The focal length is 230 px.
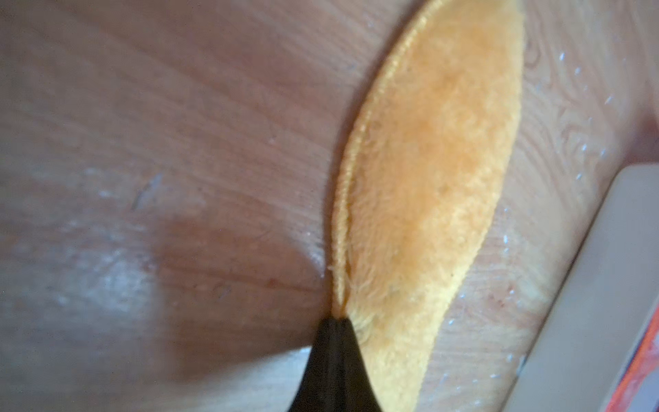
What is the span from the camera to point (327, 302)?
9.3 centimetres

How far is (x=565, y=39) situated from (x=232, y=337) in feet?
0.652

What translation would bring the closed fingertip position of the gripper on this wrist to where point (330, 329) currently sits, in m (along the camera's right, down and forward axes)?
(-0.001, -0.005, -0.010)

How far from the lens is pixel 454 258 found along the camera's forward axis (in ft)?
0.365

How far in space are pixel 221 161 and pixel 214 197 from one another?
1.0 centimetres

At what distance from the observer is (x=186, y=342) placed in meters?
0.074

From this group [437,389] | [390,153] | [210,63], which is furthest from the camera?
[437,389]

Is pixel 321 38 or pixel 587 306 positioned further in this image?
pixel 587 306

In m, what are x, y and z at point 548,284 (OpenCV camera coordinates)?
(0.159, 0.059, 0.169)

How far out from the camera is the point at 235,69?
6.3 centimetres

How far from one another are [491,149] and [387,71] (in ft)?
0.209

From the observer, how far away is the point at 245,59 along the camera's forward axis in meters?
0.064

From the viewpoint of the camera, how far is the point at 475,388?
0.159 metres

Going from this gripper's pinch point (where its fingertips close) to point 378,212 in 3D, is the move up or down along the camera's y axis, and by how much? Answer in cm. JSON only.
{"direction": "up", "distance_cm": 4.6}

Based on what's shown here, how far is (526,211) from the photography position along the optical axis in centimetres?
13.7

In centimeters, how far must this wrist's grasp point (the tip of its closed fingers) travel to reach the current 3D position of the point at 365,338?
1.4

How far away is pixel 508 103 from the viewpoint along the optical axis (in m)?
0.106

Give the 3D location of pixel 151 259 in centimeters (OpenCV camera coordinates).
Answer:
(-5.1, 1.6, 6.5)

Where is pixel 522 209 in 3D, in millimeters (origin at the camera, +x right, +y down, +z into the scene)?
(111, 6, 135)

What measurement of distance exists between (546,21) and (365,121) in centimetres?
10.7

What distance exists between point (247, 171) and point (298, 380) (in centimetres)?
8.3

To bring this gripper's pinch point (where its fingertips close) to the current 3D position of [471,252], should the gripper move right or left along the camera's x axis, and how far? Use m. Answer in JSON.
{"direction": "right", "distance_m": 0.070}

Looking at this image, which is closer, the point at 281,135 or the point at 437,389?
the point at 281,135

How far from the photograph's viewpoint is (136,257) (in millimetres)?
64

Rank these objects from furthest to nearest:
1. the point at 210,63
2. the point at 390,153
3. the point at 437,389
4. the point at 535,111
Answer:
the point at 437,389, the point at 535,111, the point at 390,153, the point at 210,63

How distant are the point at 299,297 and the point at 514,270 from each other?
140mm
